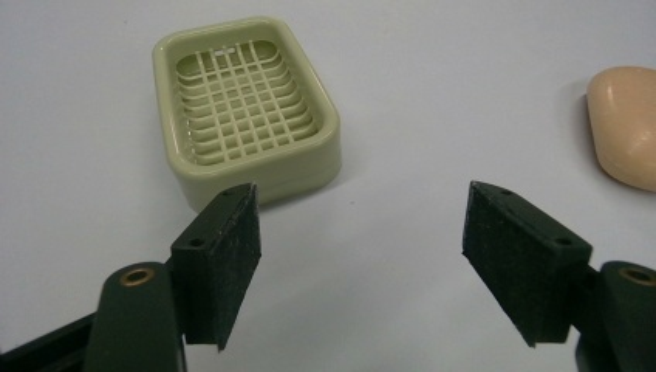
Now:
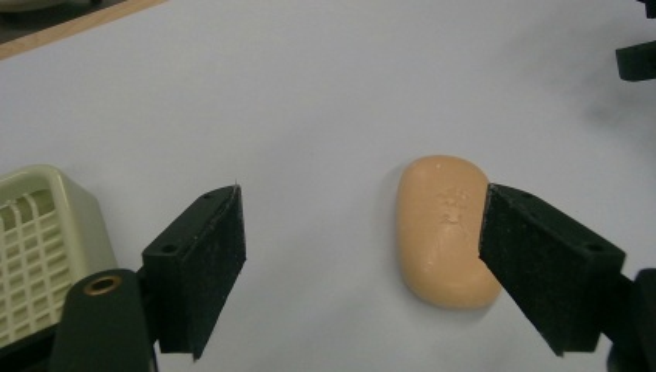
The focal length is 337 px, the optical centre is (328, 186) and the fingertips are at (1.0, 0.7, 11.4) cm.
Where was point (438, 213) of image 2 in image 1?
[640, 105]
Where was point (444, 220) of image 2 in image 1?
[648, 110]
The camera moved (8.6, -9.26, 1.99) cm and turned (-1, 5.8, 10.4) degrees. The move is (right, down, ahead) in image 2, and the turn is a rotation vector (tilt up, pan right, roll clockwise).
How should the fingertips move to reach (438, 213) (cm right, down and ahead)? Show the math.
Same point in image 1: (640, 105)
Lens distortion: small
Corrected for the turn = (640, 105) rotated by (1, -5.8, -10.4) degrees = (565, 57)
Disparity in y = 57 - 213 = -156 px
Pixels from centre = 57 - 186 = -129 px
Depth = (focal length * move down - pixels from centre * move ahead) / disparity = (337 * (-9.26) - (-129) * 1.99) / (-156) = (-3120.62 - (-256.71)) / (-156) = -2863.91 / (-156) = 18.4 cm
Right of the camera = (x - centre x) * depth / focal length = (438 - 328) * 18.4 / 337 = 6.0 cm
Down from the camera = (y - centre y) * depth / focal length = (213 - 186) * 18.4 / 337 = 1.5 cm
From the fingertips = (right, down, depth) - fingertips = (6.0, 1.5, 18.4) - (1.0, 0.7, 11.4) = (5.0, 0.8, 7.0) cm
Would closing now pinch that exact spot? no
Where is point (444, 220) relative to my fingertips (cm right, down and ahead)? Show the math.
Same point in image 1: (648, 110)
Lens distortion: small
Corrected for the turn = (648, 110) rotated by (1, -5.8, -10.4) degrees = (573, 61)
Disparity in y = 61 - 220 = -159 px
Pixels from centre = 61 - 186 = -125 px
Depth = (focal length * move down - pixels from centre * move ahead) / disparity = (337 * (-9.26) - (-125) * 1.99) / (-159) = (-3120.62 - (-248.75)) / (-159) = -2871.87 / (-159) = 18.1 cm
Right of the camera = (x - centre x) * depth / focal length = (444 - 328) * 18.1 / 337 = 6.2 cm
Down from the camera = (y - centre y) * depth / focal length = (220 - 186) * 18.1 / 337 = 1.8 cm
From the fingertips = (right, down, depth) - fingertips = (6.2, 1.8, 18.1) - (1.0, 0.7, 11.4) = (5.2, 1.1, 6.7) cm
Would closing now pinch that exact spot? no
